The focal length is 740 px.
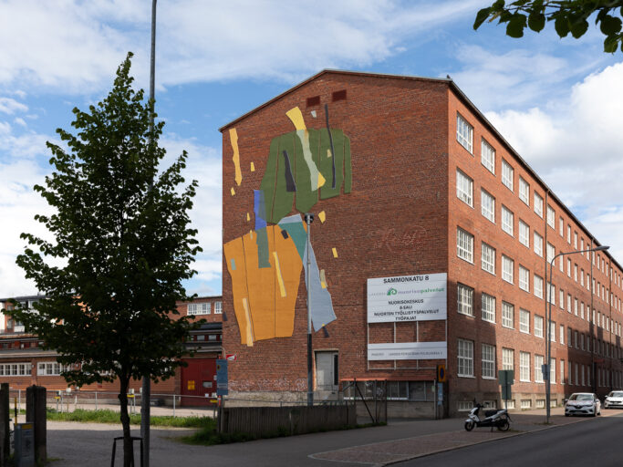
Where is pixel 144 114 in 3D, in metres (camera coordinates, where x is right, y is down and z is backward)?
(-2.98, -2.13, -13.19)

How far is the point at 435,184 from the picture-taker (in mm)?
40172

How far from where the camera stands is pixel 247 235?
4672 cm

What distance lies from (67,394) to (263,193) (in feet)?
61.2

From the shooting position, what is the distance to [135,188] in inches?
505

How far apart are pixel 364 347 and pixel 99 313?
95.7 feet

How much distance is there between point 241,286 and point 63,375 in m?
33.8

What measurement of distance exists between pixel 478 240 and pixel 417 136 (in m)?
8.35

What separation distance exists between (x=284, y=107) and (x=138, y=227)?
3472cm

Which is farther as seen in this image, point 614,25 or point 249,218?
point 249,218

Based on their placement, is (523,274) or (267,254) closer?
(267,254)

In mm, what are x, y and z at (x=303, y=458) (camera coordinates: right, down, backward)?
(-203, 5557, -18280)

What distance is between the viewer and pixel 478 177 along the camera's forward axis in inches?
1798

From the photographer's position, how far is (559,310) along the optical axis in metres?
68.0

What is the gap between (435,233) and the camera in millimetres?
39765

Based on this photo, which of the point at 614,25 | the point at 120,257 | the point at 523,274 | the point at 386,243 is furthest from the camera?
the point at 523,274

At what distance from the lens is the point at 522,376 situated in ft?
177

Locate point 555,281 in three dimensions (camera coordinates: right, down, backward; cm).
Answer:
(2202, 433, -6703)

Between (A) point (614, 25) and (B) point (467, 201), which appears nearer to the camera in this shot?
(A) point (614, 25)

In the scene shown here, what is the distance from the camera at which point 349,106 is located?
43.4 meters

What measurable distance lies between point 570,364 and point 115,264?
6726cm

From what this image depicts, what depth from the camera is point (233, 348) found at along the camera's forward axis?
46187 mm

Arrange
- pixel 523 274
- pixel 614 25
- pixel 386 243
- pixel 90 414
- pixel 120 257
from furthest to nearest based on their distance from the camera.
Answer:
pixel 523 274 > pixel 386 243 > pixel 90 414 > pixel 120 257 > pixel 614 25
